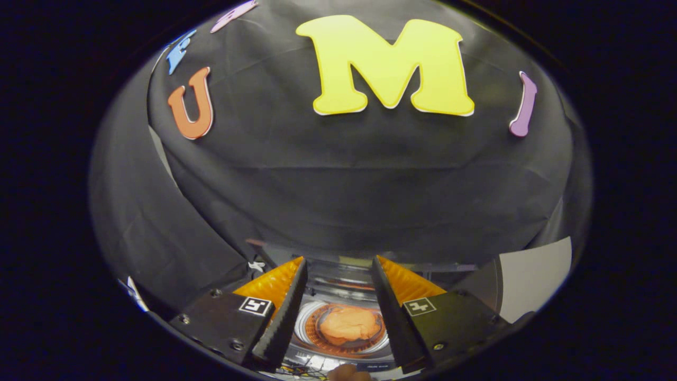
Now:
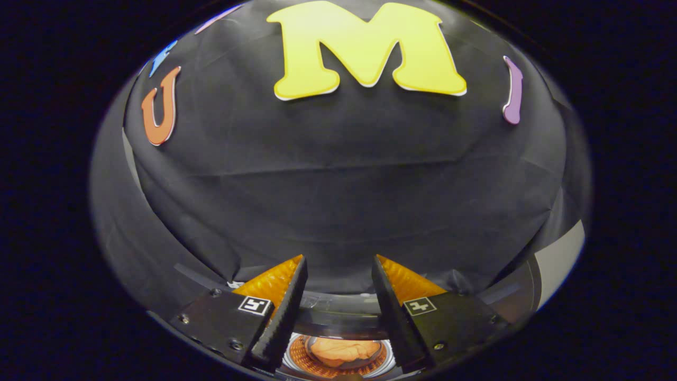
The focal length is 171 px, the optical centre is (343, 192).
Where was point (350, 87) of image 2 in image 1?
[376, 106]
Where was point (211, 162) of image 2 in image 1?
[249, 157]
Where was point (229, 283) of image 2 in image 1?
[250, 264]
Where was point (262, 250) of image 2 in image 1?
[287, 231]
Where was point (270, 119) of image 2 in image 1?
[307, 126]
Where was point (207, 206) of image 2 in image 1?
[240, 193]
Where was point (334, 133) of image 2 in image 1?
[361, 141]
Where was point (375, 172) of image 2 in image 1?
[391, 173]
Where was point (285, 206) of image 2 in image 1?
[315, 195]
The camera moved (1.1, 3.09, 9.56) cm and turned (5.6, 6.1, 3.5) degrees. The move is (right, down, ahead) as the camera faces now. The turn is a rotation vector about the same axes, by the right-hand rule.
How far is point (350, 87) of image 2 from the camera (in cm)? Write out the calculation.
Same point in image 1: (376, 106)
Lens distortion: too large to triangulate
Depth ~ 24.7 cm
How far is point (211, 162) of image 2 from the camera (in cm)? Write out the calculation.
Same point in image 1: (249, 157)
Lens distortion: too large to triangulate
Depth ~ 37.3 cm
